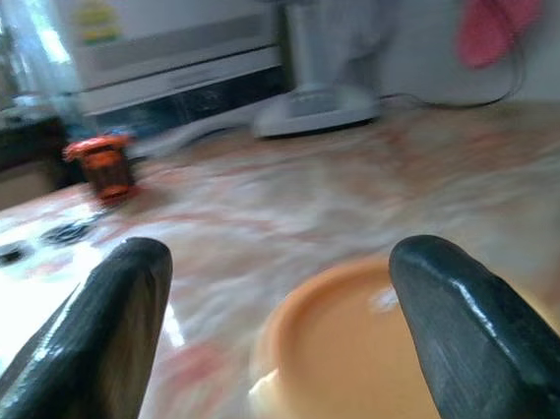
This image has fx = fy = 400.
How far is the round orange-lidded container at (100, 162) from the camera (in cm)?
59.7
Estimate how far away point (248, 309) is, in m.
0.315
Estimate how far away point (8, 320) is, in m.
0.357
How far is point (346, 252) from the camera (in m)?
0.362
